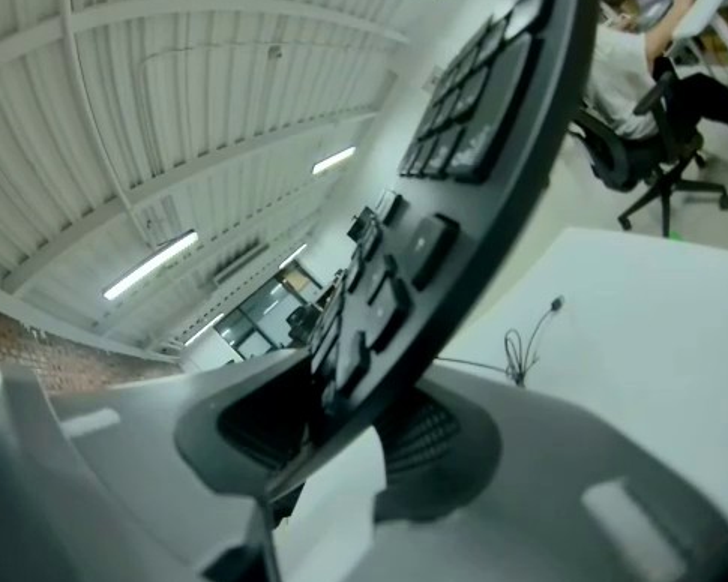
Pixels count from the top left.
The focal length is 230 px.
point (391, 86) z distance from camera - 9.8 feet
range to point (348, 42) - 5.7 feet
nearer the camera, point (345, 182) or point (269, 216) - point (269, 216)
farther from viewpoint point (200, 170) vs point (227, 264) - point (227, 264)
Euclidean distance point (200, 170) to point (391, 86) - 11.5 feet
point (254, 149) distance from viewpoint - 6.5 feet
